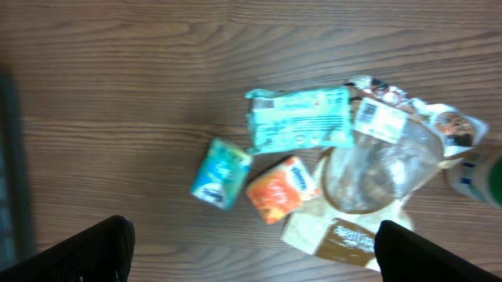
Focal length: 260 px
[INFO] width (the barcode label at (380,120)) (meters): 0.049
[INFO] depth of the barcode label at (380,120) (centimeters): 28.0
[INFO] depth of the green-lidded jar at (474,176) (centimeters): 27.0
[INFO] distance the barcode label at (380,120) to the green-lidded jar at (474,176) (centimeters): 11.5
